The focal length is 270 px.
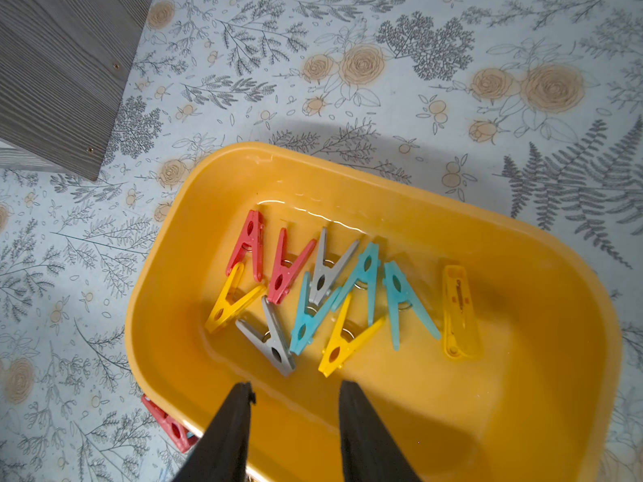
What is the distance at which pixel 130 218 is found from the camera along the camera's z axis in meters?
0.261

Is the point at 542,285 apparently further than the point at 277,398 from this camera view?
No

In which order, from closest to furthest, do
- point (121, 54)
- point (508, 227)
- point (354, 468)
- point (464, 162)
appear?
point (354, 468), point (508, 227), point (464, 162), point (121, 54)

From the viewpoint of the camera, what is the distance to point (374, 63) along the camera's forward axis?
256 mm

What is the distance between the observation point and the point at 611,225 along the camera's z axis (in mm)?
203

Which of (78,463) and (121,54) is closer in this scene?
(78,463)

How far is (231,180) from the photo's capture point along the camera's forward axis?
206mm

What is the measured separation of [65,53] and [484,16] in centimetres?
38.4

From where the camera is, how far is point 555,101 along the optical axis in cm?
22.6

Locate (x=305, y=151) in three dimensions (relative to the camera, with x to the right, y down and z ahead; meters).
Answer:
(-0.016, -0.076, 0.249)

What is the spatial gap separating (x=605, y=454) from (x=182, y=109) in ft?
1.355

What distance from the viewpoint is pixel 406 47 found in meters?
0.255

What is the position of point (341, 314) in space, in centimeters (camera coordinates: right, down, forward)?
(1.3, 4.9, 19.9)

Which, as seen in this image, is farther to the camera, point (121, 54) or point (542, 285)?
point (121, 54)

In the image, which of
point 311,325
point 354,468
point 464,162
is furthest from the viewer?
point 464,162

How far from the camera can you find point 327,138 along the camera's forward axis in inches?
9.74

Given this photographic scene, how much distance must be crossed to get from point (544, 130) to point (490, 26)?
0.099 m

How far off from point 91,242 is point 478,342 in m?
0.353

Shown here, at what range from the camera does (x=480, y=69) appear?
9.45 inches

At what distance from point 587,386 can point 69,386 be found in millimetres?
373

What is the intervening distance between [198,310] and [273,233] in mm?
88

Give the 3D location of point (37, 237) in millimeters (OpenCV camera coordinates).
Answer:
(-317, -3, 273)

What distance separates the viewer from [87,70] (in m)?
0.257
